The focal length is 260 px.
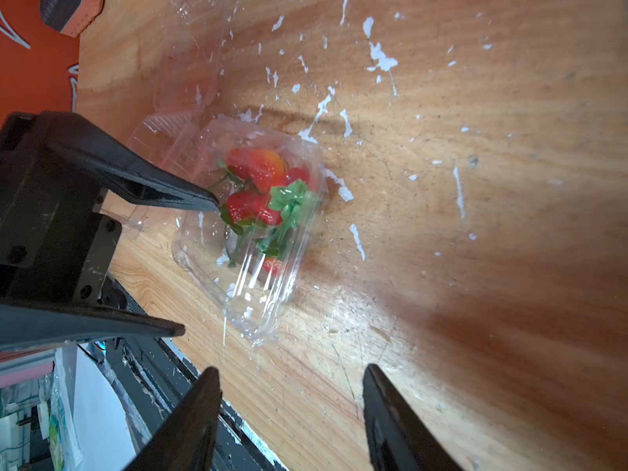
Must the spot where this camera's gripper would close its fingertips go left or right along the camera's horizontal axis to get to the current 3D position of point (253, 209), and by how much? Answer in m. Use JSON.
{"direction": "left", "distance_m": 0.032}

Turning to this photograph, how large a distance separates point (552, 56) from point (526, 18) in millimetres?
18

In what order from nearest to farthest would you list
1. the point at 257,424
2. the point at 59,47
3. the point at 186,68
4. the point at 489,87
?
1. the point at 489,87
2. the point at 257,424
3. the point at 186,68
4. the point at 59,47

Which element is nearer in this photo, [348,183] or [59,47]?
[348,183]

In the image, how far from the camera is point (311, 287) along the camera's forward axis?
162mm

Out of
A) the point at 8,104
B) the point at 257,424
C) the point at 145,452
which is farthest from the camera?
the point at 8,104

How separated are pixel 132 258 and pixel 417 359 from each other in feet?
1.111

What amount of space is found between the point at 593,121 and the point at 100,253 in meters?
0.238

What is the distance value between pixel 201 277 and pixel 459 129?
0.213m

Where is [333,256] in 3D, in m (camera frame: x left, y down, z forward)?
(-0.010, 0.011, 0.154)

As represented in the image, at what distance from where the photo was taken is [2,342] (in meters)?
0.103

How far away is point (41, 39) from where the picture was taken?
46.6 cm

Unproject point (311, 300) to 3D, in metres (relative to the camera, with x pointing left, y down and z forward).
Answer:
(0.003, 0.037, 0.163)

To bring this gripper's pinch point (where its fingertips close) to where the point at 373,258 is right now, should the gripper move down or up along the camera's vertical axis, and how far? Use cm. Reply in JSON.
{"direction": "up", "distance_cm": 3.8}

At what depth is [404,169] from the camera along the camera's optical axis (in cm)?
13.2

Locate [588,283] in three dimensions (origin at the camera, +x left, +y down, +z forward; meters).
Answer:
(-0.093, 0.015, 0.097)

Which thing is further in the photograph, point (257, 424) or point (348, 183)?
point (257, 424)

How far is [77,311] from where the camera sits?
0.113 m

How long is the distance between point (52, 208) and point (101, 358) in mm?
379

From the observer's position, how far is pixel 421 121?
127 mm

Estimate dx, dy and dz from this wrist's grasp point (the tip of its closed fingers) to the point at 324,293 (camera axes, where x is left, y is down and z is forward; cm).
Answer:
(-1.2, -1.8, 6.2)

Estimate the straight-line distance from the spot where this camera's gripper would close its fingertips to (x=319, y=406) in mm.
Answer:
79

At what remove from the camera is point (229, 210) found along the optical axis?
0.177 m

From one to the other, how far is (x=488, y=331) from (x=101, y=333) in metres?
0.169

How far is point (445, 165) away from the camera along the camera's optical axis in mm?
122

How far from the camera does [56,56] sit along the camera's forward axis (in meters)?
0.487

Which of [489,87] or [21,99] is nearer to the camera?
[489,87]
